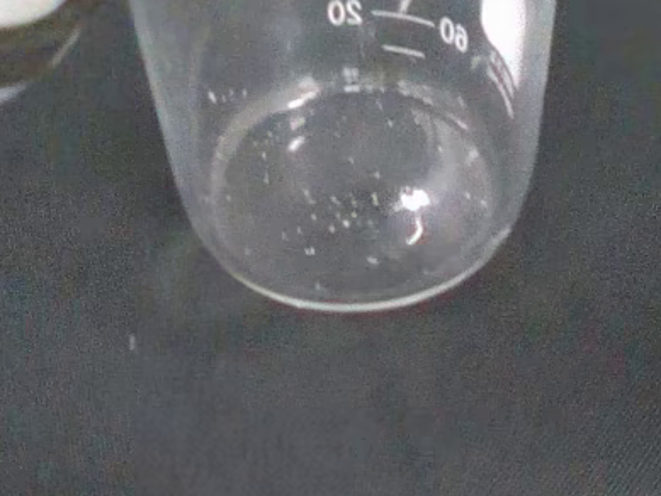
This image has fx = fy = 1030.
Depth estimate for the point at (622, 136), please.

The depth of the point at (622, 136) is 22.5 centimeters.

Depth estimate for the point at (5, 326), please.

The depth of the point at (5, 326) is 18.0 centimeters.

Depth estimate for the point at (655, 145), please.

The depth of the point at (655, 145) is 22.5 centimeters.

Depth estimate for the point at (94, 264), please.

The depth of the point at (94, 264) is 19.1 centimeters.

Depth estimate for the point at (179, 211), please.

The depth of the point at (179, 211) is 20.1 centimeters.

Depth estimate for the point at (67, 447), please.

The depth of the point at (67, 447) is 16.6 centimeters.

